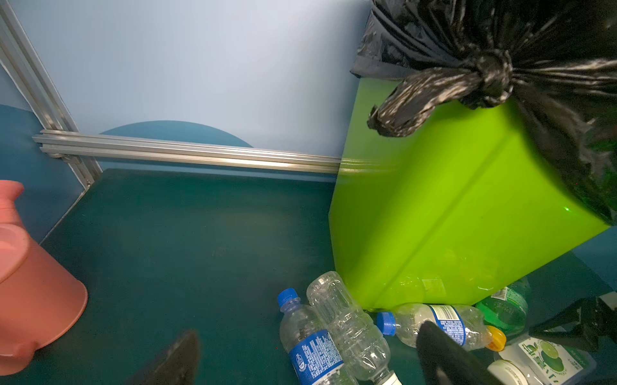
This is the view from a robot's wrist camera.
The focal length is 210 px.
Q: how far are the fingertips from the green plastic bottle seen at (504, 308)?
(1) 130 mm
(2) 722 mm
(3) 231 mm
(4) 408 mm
(4)
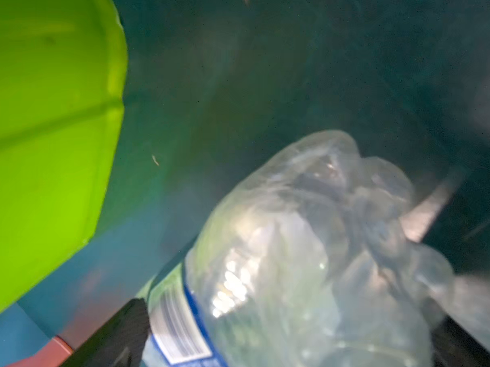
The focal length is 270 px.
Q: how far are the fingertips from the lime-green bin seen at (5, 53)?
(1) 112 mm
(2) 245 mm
(1)
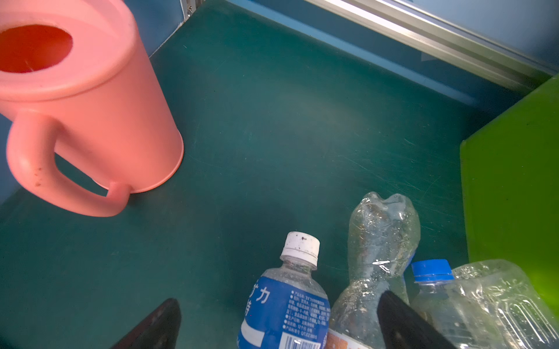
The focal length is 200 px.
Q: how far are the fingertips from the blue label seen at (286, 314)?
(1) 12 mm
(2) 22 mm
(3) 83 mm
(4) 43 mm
(4)
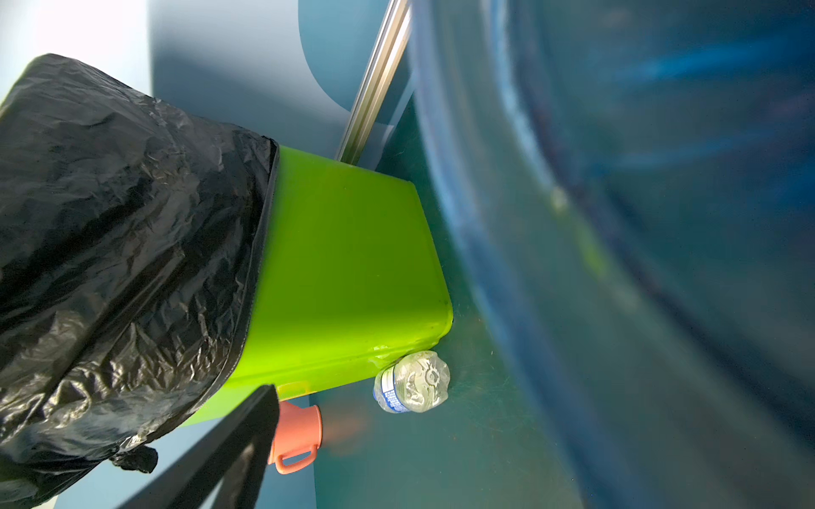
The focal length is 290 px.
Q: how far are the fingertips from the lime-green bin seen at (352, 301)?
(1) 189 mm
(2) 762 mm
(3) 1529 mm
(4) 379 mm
(1)
